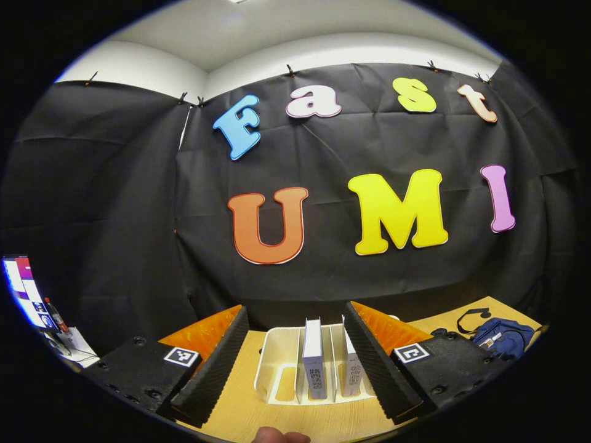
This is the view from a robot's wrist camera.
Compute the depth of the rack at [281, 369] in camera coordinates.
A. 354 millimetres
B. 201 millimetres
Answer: A. 354 millimetres
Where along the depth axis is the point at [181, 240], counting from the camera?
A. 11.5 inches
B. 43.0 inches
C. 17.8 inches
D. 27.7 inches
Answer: D. 27.7 inches
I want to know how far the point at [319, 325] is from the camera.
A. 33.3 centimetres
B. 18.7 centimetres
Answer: A. 33.3 centimetres
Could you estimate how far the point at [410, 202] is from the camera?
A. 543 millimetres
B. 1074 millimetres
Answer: A. 543 millimetres
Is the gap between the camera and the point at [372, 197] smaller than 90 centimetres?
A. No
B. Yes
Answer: B. Yes
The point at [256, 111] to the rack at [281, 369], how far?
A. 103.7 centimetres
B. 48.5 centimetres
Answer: A. 103.7 centimetres
